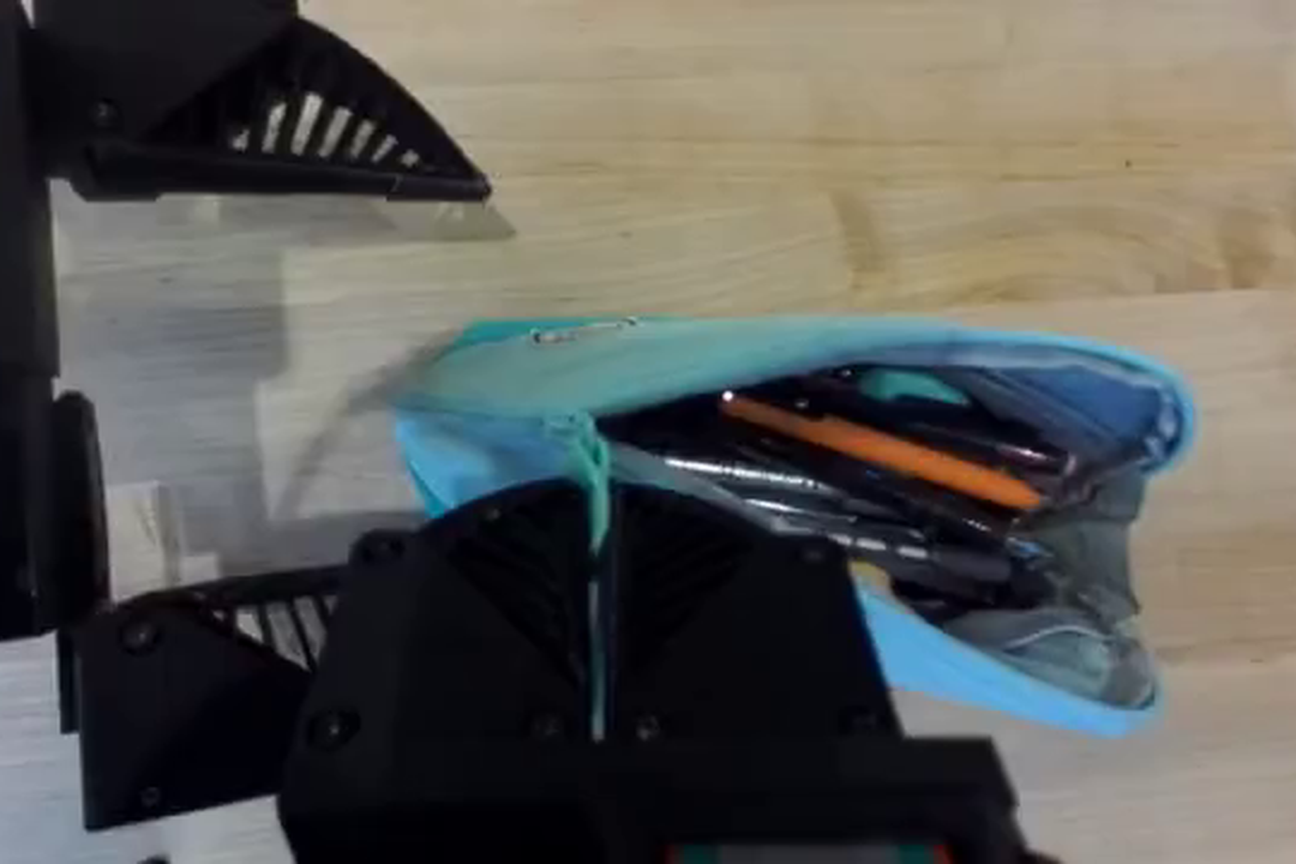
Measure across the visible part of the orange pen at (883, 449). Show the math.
Real span ~ 10.3 cm
Endpoints: (737, 403), (1039, 499)
Apparent span = sqrt((1039 - 737)**2 + (499 - 403)**2) = 317 px
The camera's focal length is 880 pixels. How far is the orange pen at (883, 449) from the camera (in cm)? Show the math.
Distance from the camera = focal length * real span / apparent span = 880 * 10.3 / 317 = 28.6 cm
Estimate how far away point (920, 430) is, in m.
0.274
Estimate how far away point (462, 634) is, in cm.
12.7
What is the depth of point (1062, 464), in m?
0.274
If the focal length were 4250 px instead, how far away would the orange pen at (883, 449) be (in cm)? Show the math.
Distance from the camera = focal length * real span / apparent span = 4250 * 10.3 / 317 = 138.1 cm
